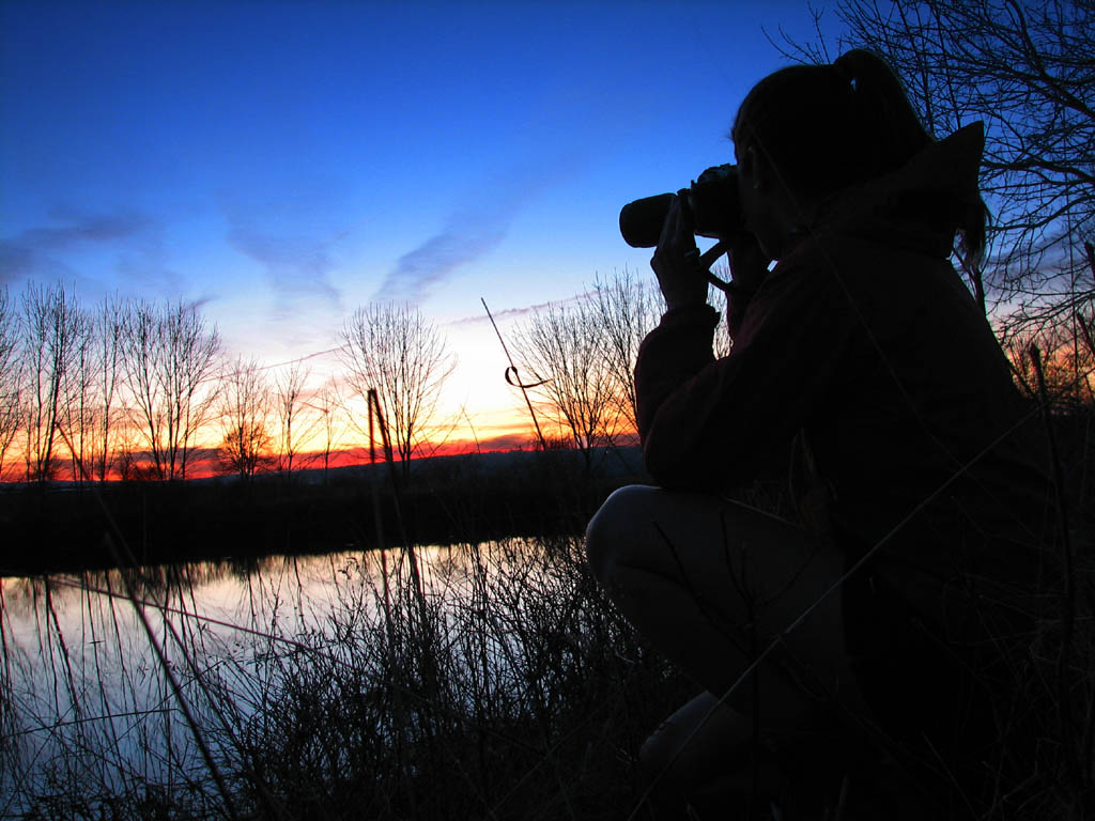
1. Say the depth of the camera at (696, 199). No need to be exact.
~43 inches
